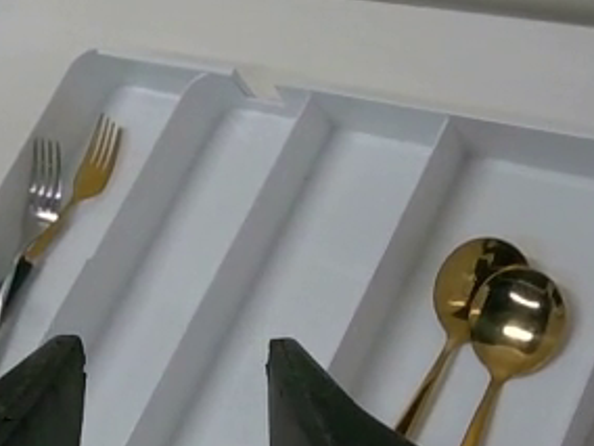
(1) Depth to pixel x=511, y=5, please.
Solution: 45.8 centimetres
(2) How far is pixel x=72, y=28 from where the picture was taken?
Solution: 62.9 centimetres
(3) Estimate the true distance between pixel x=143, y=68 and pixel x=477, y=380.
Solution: 29.1 centimetres
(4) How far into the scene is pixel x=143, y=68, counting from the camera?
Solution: 52.6 centimetres
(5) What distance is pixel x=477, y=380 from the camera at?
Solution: 37.1 centimetres
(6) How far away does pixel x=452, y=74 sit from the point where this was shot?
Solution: 45.5 centimetres
